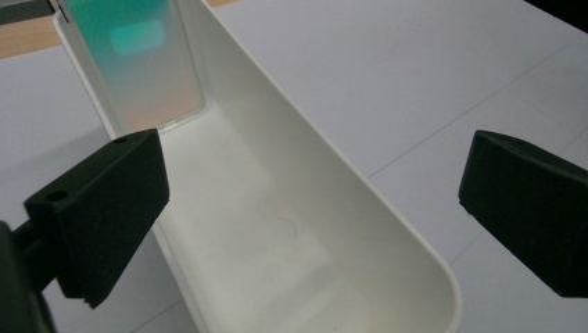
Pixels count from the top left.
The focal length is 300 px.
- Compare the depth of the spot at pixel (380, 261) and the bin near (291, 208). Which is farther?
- The bin near (291, 208)
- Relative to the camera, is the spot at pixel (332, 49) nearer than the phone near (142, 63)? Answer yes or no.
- No
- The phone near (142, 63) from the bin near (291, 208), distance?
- Approx. 167 millimeters
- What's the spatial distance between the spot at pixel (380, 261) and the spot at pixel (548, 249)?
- Approx. 106 millimeters
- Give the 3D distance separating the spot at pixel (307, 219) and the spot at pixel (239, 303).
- Approx. 74 millimeters
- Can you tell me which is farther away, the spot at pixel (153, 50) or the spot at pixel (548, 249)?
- The spot at pixel (153, 50)
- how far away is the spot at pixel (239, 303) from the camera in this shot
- Approx. 196 millimeters
